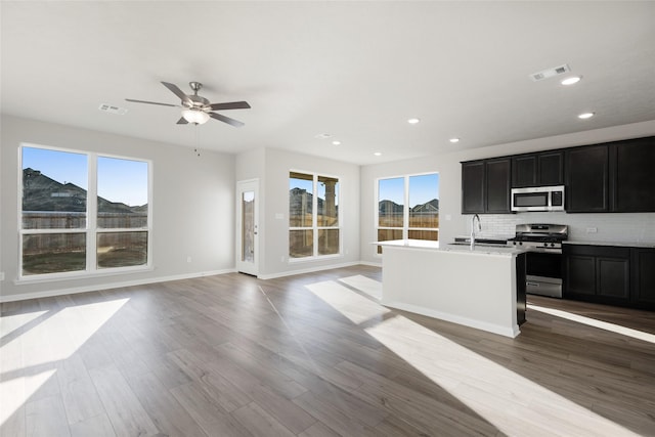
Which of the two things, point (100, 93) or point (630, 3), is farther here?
point (100, 93)

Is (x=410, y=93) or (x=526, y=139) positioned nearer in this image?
(x=410, y=93)

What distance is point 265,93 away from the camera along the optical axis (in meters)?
3.78

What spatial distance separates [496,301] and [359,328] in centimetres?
157

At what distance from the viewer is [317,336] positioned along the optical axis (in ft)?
11.1

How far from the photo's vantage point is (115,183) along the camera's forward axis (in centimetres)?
581

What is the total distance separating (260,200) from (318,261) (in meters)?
2.11

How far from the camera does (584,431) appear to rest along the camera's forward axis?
1908 mm

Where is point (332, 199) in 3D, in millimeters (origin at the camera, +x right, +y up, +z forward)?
(119, 503, 8180)

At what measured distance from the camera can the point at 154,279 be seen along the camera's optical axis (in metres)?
6.13

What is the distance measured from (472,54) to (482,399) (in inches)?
111

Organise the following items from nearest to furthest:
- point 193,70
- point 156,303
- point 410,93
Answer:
point 193,70, point 410,93, point 156,303

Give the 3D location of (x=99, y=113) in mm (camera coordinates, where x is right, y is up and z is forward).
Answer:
(-3251, 1505, 4516)

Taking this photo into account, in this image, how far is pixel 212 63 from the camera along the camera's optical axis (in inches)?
120

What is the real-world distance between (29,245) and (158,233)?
1842mm

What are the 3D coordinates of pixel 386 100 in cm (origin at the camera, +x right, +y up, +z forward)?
(74, 148, 399)

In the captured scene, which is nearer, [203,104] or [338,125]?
[203,104]

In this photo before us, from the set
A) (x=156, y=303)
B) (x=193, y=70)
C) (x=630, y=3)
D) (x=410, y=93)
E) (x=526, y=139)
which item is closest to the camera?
(x=630, y=3)

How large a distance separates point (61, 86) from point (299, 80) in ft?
9.01

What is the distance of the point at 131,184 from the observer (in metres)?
6.00

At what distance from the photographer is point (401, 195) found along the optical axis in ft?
26.2

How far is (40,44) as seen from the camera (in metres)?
2.74

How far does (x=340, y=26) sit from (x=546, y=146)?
4934mm
